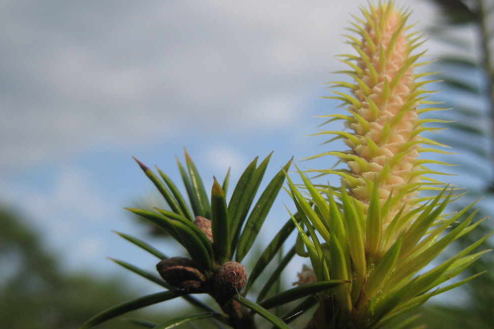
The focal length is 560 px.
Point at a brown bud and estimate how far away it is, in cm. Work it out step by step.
Position in the image: (182, 275)
Edges: (158, 262), (206, 287)
Size in the image = sqrt((206 - 158)**2 + (287 - 262)**2) = 54 px
Actual size ~ 1.2 cm
Depth = focal length * actual size / size in the image = 560 * 1.2 / 54 = 12.4 cm
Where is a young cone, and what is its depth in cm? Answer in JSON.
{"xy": [378, 191], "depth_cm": 13.0}
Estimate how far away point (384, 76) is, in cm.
13.7
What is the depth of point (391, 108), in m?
0.136
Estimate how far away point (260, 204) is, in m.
0.136
